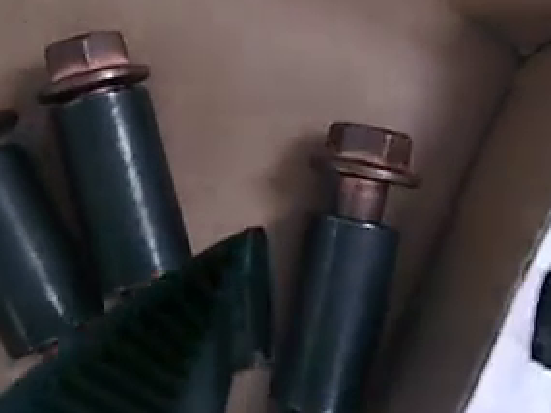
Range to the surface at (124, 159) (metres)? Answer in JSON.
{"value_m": 0.15}

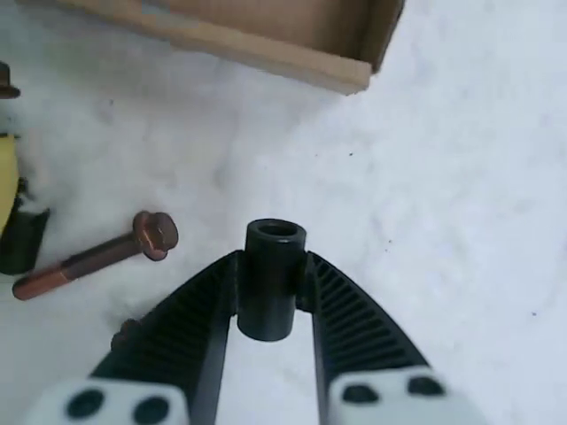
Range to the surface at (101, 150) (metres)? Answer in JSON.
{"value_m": 0.16}

